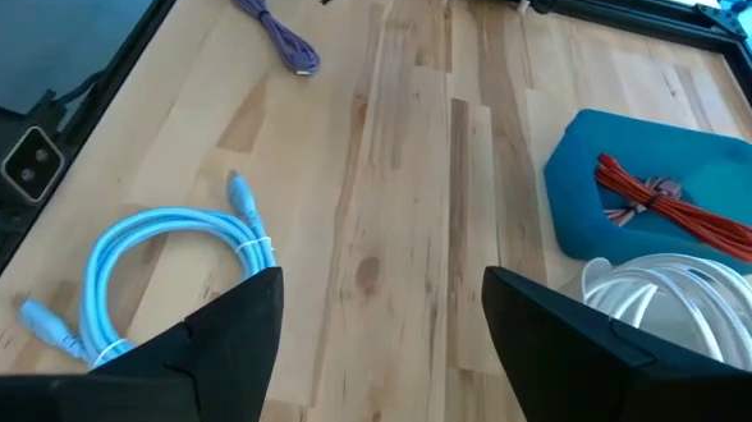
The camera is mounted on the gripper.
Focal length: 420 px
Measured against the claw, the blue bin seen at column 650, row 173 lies right.
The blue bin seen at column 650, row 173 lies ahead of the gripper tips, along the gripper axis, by 31.0 cm.
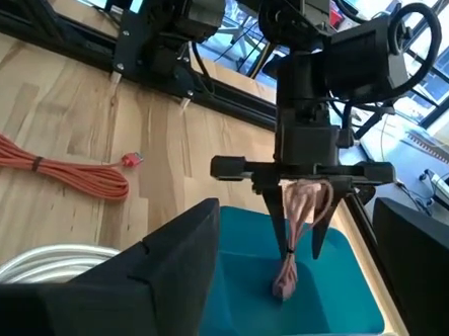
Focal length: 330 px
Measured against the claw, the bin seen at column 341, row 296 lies right.
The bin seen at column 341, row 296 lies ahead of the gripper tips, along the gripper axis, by 20.5 cm.
